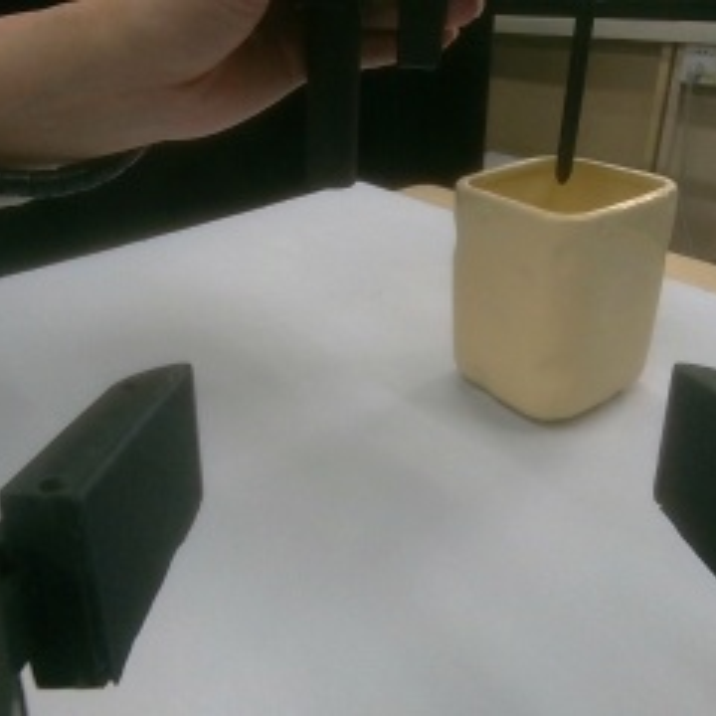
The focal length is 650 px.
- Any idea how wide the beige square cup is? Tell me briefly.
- The breadth of the beige square cup is about 10 centimeters.
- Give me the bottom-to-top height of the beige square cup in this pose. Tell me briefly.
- The beige square cup rises 11 centimeters from the table.
